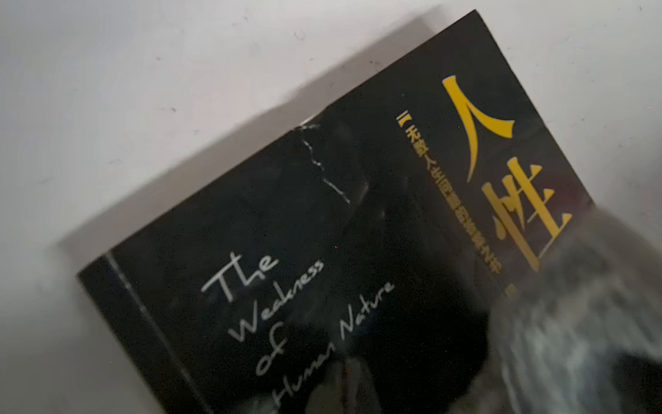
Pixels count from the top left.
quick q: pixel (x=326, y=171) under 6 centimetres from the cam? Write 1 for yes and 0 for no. 0
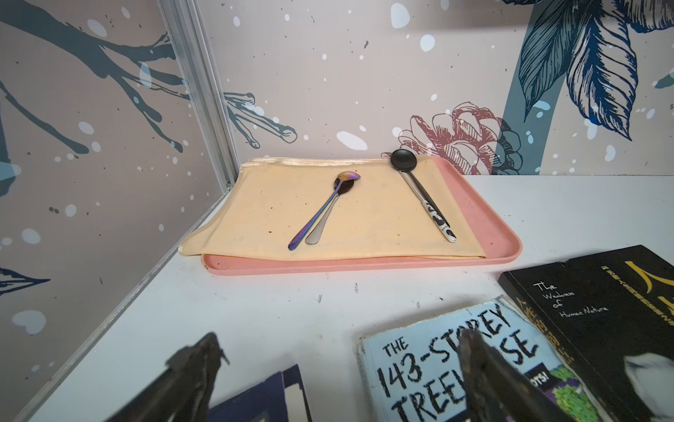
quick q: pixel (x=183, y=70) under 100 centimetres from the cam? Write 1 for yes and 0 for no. 1
